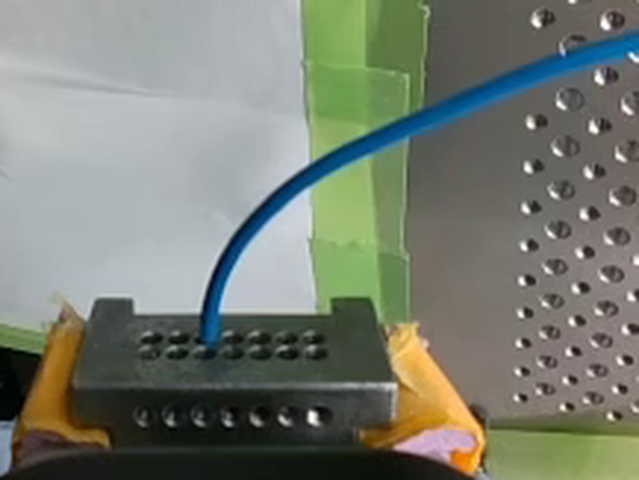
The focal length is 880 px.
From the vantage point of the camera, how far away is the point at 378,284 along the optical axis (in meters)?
0.400

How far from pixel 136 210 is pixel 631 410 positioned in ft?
0.794

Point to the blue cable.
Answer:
(469, 98)

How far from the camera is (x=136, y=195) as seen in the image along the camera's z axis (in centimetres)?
41.7

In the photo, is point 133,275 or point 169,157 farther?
point 133,275

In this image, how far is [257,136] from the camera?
0.360m

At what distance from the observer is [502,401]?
0.436 m

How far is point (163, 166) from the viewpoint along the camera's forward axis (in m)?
0.395

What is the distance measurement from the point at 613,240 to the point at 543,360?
83 millimetres

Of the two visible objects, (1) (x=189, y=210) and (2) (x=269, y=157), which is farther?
(1) (x=189, y=210)

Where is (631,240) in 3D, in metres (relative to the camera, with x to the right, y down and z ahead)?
(0.113, 0.000, 0.340)

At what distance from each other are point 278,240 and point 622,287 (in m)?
0.141

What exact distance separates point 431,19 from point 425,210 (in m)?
0.087

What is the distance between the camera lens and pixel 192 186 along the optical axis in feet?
1.301

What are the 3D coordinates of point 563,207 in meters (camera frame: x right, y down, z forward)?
(0.089, -0.012, 0.339)

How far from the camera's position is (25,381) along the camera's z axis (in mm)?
952

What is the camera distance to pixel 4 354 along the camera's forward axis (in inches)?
36.41

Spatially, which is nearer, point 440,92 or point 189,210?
point 440,92
